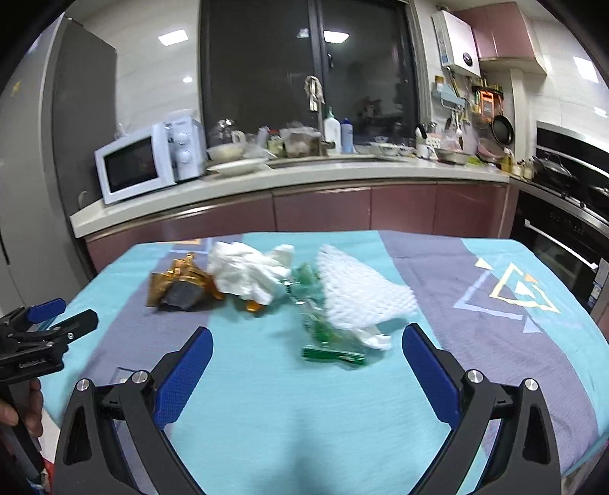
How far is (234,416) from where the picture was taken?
0.159 metres

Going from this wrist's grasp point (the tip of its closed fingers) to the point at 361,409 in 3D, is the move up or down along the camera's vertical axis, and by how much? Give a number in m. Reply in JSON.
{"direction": "down", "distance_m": 0.082}

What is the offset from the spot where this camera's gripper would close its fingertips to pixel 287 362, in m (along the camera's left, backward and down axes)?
(0.019, -0.081, 0.058)

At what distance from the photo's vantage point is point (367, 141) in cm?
124.1

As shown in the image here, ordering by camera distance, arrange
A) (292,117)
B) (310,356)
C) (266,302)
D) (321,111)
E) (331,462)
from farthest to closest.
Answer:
1. (292,117)
2. (321,111)
3. (266,302)
4. (310,356)
5. (331,462)

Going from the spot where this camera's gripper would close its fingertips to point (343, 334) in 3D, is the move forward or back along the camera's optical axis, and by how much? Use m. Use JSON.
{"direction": "forward", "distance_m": 0.072}

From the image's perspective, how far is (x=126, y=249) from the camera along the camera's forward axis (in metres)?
0.627

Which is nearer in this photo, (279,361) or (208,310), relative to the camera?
(279,361)

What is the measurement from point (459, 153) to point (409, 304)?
4.203 feet

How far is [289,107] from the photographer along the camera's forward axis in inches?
45.29

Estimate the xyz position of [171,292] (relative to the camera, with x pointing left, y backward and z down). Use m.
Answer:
(0.178, -0.271, 0.037)

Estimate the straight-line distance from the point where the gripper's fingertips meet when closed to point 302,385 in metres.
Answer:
0.091

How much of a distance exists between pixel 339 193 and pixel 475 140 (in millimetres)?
1677

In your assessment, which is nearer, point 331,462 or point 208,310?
point 331,462

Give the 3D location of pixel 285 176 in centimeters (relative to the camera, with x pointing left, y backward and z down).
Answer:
(6.4, -68.2, -27.0)

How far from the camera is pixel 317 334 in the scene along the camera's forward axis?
0.704 feet

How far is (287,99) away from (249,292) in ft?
4.341

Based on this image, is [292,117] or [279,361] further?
[292,117]

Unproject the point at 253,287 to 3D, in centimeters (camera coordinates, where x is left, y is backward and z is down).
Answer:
(5.9, -25.9, 2.7)

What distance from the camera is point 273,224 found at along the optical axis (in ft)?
2.443

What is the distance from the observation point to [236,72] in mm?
958

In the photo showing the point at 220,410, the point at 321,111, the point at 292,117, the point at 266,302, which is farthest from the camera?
the point at 292,117

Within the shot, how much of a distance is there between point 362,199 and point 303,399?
728 mm

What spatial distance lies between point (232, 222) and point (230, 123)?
0.638 m

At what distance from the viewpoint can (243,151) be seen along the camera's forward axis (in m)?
0.917

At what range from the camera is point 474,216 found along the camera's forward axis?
102.3 cm

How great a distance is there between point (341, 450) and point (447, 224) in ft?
3.654
